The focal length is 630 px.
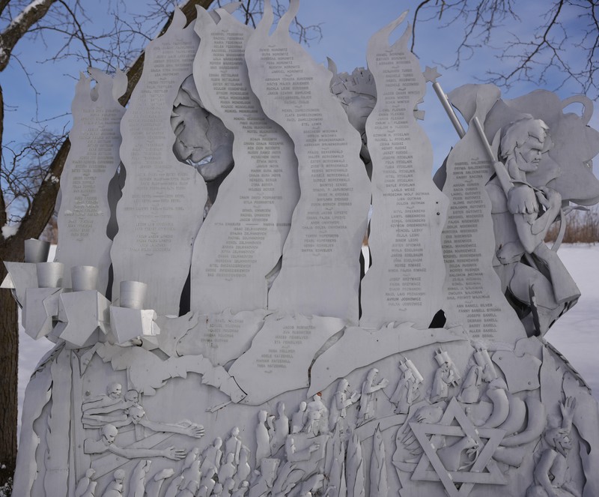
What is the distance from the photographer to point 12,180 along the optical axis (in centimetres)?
786

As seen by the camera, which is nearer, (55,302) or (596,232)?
(55,302)

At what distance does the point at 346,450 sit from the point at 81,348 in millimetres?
2439

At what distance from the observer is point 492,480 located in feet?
16.0

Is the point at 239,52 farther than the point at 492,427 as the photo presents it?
Yes

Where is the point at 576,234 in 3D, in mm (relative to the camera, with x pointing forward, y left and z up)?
(13867, -6118, 315)

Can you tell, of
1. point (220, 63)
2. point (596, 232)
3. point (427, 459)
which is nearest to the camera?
point (427, 459)

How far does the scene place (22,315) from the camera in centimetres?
523

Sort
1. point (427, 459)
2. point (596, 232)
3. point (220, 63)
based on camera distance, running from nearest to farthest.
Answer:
point (427, 459) < point (220, 63) < point (596, 232)

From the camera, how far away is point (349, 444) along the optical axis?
504 centimetres

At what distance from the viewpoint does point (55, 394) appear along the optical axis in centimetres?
539

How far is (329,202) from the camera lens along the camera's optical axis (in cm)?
546

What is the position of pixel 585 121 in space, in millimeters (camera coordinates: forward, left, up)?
(5539, -2530, 1124)

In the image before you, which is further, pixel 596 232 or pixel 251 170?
pixel 596 232

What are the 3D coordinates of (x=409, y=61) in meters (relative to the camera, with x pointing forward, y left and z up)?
(5.59, -0.99, 1.66)

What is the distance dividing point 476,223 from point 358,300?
4.02 ft

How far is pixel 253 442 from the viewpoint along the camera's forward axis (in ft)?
16.8

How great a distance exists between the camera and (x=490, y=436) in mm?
4945

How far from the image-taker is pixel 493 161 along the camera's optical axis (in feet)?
17.9

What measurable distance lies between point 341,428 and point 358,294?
1100 mm

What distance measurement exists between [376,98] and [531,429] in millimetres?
3140

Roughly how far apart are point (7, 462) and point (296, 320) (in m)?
4.17

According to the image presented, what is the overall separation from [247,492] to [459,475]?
1.69 meters
